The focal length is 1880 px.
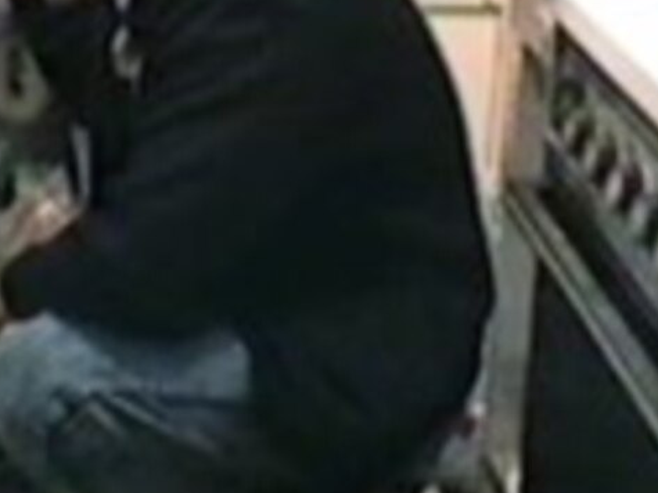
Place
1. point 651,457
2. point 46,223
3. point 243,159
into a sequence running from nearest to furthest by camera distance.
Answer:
point 651,457 < point 243,159 < point 46,223

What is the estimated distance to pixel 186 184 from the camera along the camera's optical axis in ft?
5.88

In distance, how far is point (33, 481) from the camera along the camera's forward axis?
79.6 inches

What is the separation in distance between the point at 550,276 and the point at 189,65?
1.30 ft

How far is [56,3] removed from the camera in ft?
6.51

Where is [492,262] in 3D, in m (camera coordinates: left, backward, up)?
(-0.17, -2.01, -0.02)

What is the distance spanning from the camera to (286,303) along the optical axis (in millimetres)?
1925

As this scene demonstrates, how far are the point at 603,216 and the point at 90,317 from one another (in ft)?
1.83

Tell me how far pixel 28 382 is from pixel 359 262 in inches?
14.2

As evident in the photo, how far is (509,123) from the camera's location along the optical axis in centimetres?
211

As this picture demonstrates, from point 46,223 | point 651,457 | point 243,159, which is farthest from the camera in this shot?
point 46,223

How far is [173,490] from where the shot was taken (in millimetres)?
1951

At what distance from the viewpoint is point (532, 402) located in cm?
188

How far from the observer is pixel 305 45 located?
1794 millimetres

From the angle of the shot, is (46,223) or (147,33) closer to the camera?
(147,33)

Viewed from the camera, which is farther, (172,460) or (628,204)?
(172,460)

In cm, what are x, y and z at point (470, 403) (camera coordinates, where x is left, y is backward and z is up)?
(-16, -213, -18)

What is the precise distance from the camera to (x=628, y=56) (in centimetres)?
155

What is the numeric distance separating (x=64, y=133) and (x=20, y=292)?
0.53 m

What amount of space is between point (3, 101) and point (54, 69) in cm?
42

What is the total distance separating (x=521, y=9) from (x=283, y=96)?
18.3 inches

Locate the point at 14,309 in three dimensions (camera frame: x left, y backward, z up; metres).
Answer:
(0.33, -1.97, -0.07)
